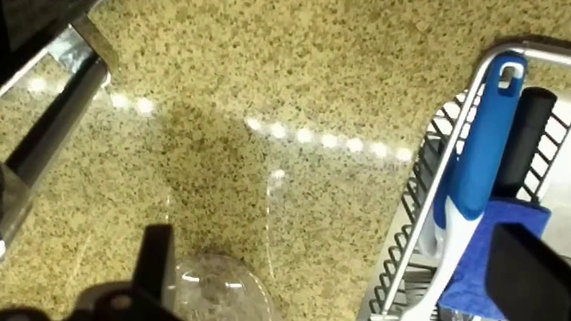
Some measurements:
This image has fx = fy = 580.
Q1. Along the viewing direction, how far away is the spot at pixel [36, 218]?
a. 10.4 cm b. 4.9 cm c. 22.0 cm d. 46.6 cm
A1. d

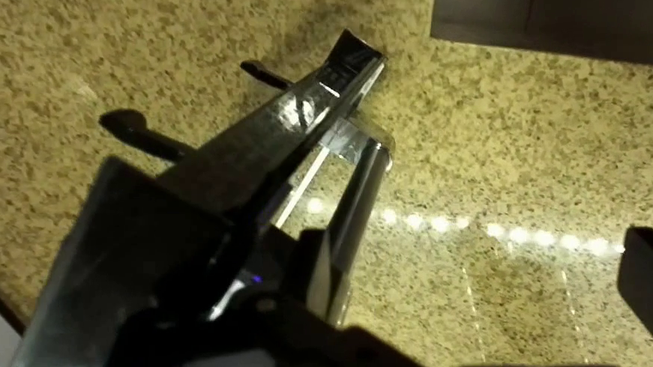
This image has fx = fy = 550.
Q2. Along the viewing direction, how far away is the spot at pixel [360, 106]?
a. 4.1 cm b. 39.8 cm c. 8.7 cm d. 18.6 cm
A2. b

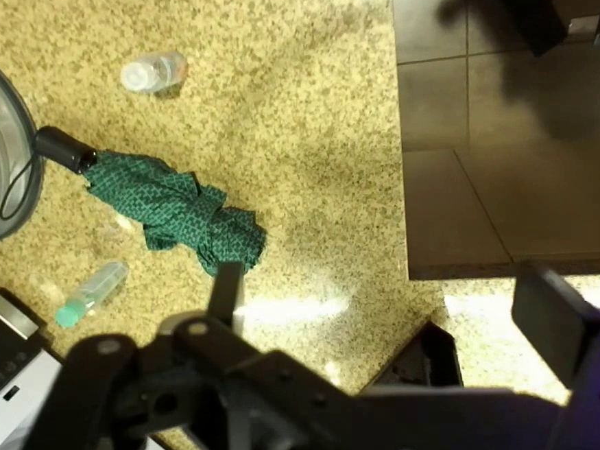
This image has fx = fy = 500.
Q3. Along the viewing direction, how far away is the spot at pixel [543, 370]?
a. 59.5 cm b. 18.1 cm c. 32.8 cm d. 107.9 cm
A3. a

